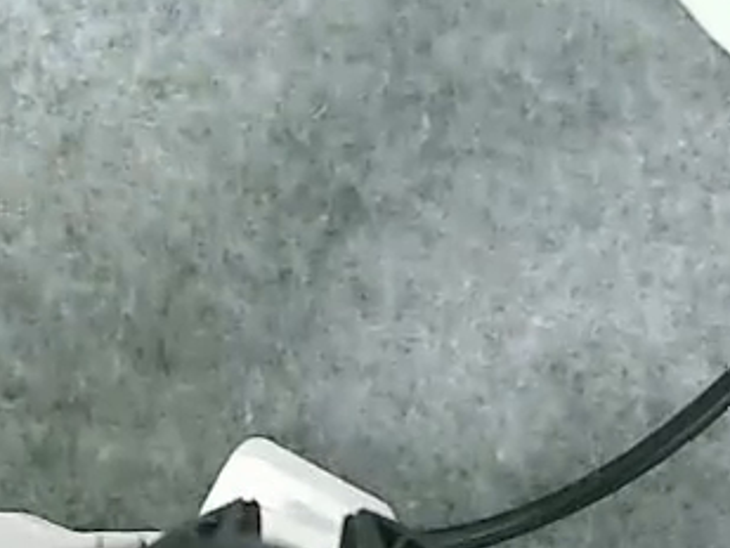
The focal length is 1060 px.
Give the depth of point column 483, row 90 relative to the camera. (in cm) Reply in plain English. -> It's about 18.9 centimeters away.
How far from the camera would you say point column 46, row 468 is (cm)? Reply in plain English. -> 18.4 centimeters.
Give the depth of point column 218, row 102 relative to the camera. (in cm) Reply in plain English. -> 19.5 centimeters from the camera.
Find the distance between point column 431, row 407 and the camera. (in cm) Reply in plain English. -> The camera is 17.7 centimeters from point column 431, row 407.
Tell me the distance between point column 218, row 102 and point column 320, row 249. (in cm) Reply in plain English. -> That's roughly 3.3 centimeters.
